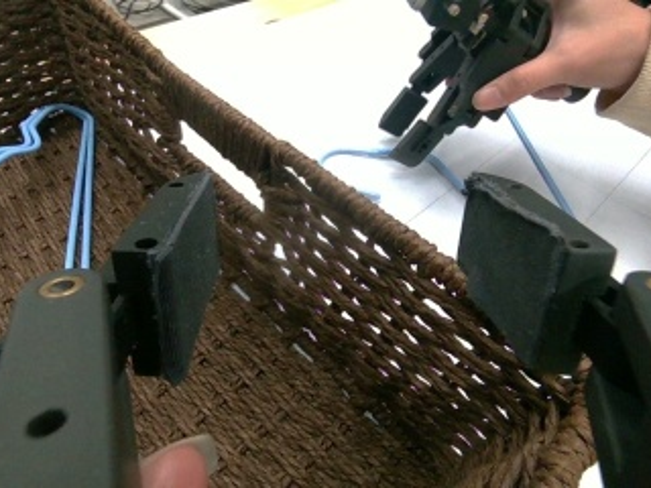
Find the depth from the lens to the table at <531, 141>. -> 16.4 in
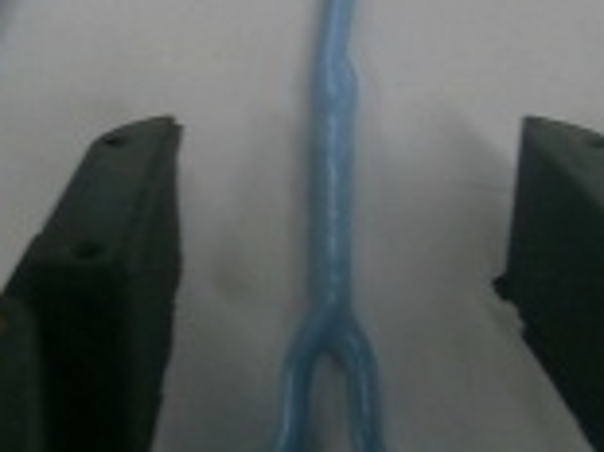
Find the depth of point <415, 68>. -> 4.6 in
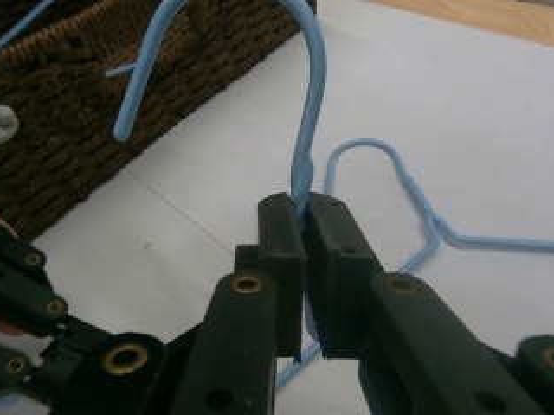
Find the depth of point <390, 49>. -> 13.4 in
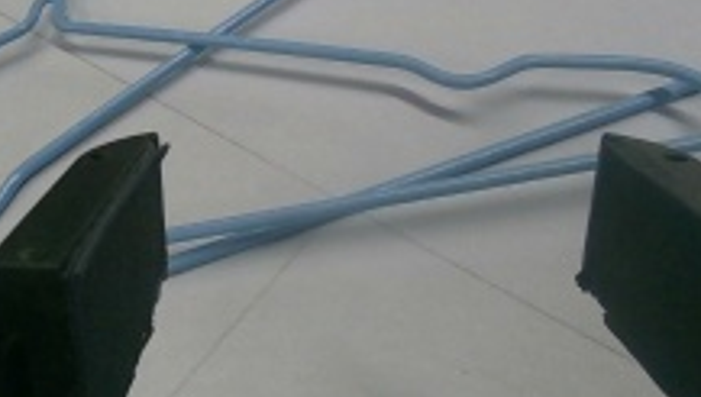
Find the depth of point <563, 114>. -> 8.1 in
